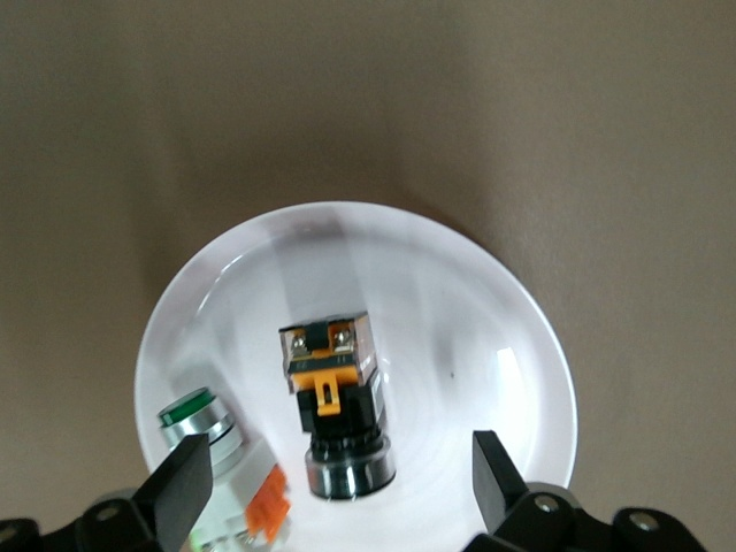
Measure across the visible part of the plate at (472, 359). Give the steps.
True size ~ 17.9 cm
Edge pixels: (136, 377), (569, 377)
Apparent size = 569 - 136 = 433 px
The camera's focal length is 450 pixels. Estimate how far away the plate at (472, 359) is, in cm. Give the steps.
Depth = focal length * true size / apparent size = 450 * 17.9 / 433 = 18.6 cm
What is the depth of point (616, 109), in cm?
16.6
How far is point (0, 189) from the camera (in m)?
0.20
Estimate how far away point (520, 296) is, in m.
0.17
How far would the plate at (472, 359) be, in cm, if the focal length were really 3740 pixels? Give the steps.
Depth = focal length * true size / apparent size = 3740 * 17.9 / 433 = 154.6 cm
